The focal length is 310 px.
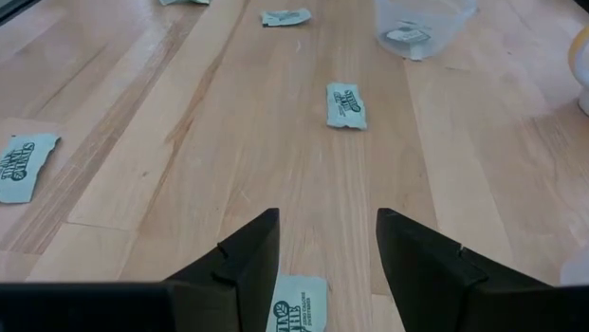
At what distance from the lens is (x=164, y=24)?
1.131 feet

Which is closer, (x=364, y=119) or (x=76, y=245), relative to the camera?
(x=76, y=245)

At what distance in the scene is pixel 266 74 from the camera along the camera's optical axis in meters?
0.300

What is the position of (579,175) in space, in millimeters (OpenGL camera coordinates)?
(231, -8, -247)

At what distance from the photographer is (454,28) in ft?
1.014

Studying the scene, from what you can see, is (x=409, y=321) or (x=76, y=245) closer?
(x=409, y=321)

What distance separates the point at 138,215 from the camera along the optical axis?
19.7 cm

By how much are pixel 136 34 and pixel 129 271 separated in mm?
261

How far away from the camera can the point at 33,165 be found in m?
0.212

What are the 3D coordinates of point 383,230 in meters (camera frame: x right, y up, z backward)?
(0.029, -0.021, -0.099)

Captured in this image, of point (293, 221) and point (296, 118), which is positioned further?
point (296, 118)

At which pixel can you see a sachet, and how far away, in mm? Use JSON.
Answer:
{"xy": [298, 316], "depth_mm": 167}

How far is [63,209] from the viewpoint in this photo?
196 millimetres

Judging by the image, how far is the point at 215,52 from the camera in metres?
0.317

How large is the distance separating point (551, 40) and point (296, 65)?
1.129 ft

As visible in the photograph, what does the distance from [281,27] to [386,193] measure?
0.241m

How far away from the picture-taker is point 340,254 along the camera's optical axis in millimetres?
191

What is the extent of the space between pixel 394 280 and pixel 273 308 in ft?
0.321
